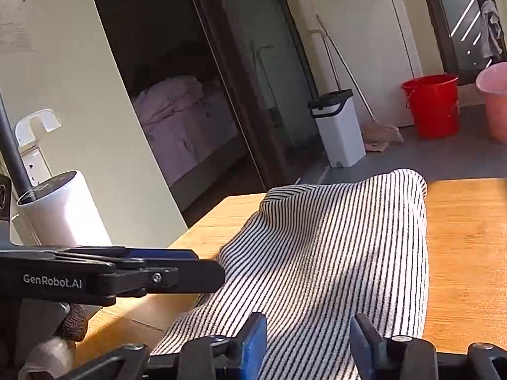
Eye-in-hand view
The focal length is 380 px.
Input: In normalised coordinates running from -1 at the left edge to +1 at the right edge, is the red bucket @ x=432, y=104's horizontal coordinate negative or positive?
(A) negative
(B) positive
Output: (B)
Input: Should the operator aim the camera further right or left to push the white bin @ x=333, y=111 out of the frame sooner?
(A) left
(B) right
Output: (A)
